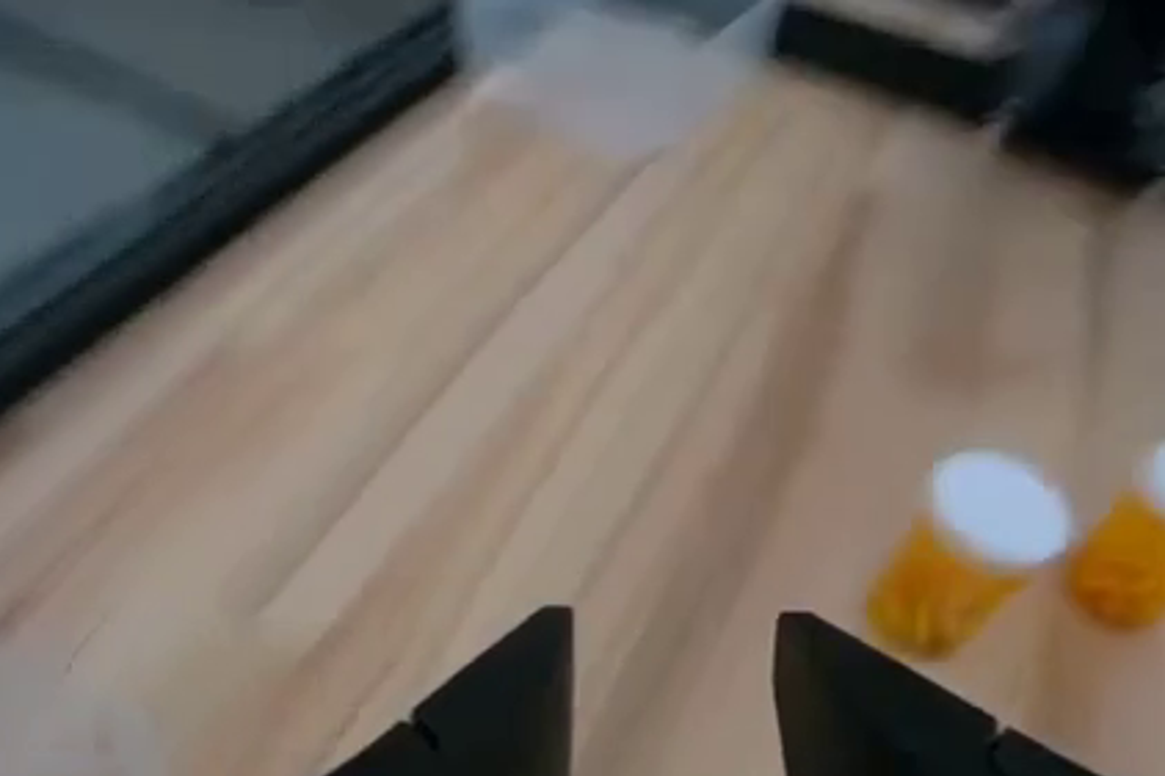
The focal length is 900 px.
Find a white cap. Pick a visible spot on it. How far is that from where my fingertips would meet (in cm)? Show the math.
Where the fingertips would meet: pixel (692, 660), depth ≈ 11.0 cm
White cap: pixel (997, 506), depth ≈ 28.3 cm
Ahead = object depth - fingertip depth = 28.3 - 11.0 = 17.3 cm
Right of the fingertips ≈ 11.3 cm
Down from the fingertips ≈ -1.8 cm
Distance = √(ahead² + right² + down²) = √(17.3² + 11.3² + (-1.8)²) = 20.7 cm
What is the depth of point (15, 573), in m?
0.290
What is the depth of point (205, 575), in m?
0.300
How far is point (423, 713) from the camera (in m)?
0.077
